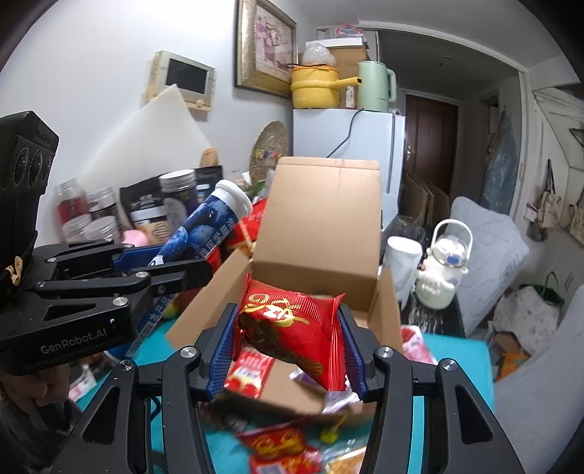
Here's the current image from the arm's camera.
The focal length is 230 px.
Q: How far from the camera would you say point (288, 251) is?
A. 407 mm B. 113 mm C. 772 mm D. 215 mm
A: A.
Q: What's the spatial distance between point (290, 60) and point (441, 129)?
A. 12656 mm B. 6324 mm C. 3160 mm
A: C.
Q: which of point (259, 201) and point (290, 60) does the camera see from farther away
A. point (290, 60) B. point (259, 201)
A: A.
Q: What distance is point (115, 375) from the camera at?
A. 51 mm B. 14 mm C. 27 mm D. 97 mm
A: A.
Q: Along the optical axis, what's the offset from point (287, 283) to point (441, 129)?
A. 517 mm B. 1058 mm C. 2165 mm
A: C.
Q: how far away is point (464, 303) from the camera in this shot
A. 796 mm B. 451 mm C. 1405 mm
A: B.
